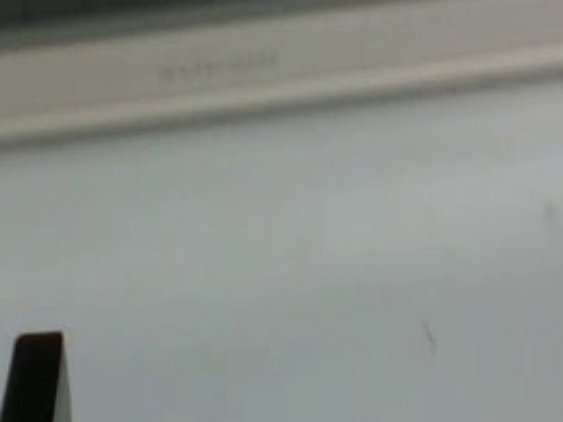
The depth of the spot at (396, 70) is 21 in.
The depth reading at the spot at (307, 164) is 21 in.
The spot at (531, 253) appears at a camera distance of 21 in.
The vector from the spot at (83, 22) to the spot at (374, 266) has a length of 6 in.
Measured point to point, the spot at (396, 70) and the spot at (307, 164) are 2 in apart.
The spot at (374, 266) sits 20 in from the camera.
